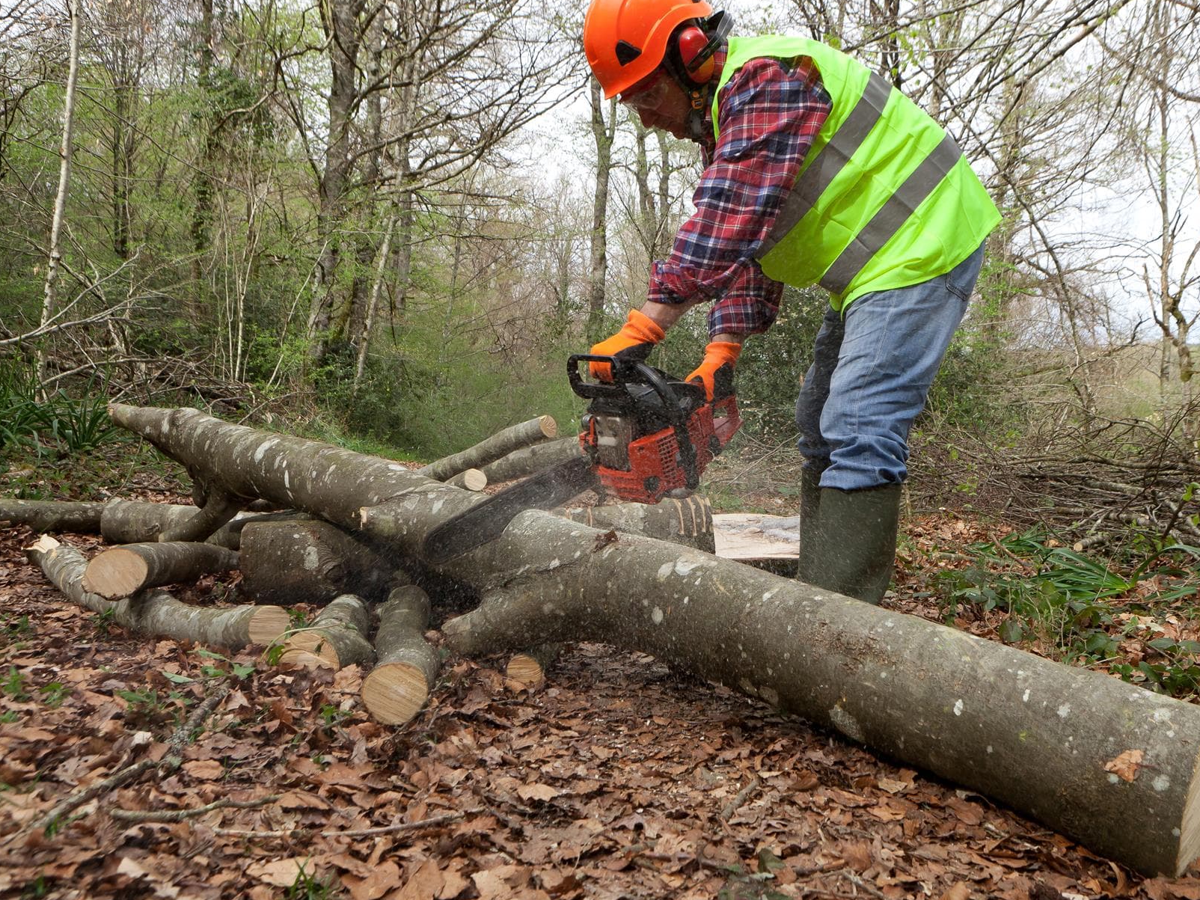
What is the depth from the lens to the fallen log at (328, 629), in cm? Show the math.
Opposite edges: (280, 656), (373, 656)
True span parallel to the image plane ≈ 31.9 cm
Span in pixels = 373 - 280 = 93 px
Focal length ≈ 790 px
Distance from the camera = focal length × true span / span in pixels = 790 × 31.9 / 93 = 271.0 cm
